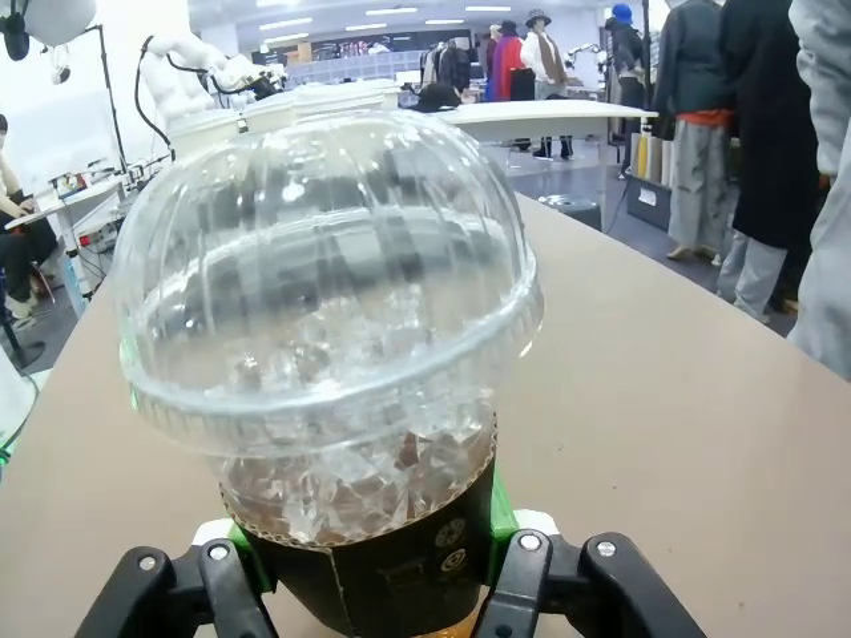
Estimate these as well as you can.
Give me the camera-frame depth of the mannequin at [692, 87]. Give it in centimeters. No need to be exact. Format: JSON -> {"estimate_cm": 209}
